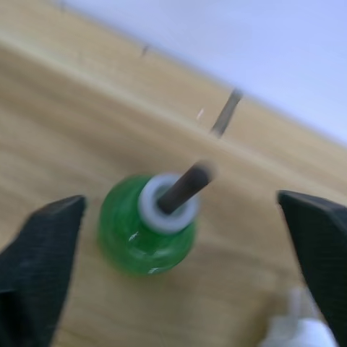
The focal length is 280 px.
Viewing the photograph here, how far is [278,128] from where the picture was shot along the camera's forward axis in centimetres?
21.8

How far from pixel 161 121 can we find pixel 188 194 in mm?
102

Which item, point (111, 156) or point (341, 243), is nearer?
point (341, 243)

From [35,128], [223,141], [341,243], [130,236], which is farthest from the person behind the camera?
[223,141]

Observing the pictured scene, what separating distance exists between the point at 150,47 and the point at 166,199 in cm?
15.4

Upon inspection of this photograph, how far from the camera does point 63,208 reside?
82mm

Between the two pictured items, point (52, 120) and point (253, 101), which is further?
point (253, 101)

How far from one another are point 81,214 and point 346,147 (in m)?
0.232

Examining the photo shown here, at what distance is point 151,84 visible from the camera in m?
0.190

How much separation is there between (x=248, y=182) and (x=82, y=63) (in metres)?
0.129

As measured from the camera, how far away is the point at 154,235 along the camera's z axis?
100 millimetres

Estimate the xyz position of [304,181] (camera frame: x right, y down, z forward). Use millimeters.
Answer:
(93, 6, 203)

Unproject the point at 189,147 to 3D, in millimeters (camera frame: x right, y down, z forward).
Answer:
(10, -16, 179)

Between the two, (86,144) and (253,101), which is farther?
(253,101)

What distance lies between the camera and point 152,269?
0.361 feet

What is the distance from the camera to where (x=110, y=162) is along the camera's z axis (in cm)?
15.4

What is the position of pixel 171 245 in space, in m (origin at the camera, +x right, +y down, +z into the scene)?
(-0.001, 0.027, 0.105)

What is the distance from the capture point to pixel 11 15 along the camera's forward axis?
0.170 m

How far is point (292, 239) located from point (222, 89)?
0.146 meters

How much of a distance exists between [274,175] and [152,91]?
10.0 cm

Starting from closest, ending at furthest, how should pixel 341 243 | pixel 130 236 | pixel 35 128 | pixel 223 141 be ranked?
pixel 341 243 → pixel 130 236 → pixel 35 128 → pixel 223 141

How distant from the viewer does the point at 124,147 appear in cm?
16.1

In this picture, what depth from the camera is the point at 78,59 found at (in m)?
0.176
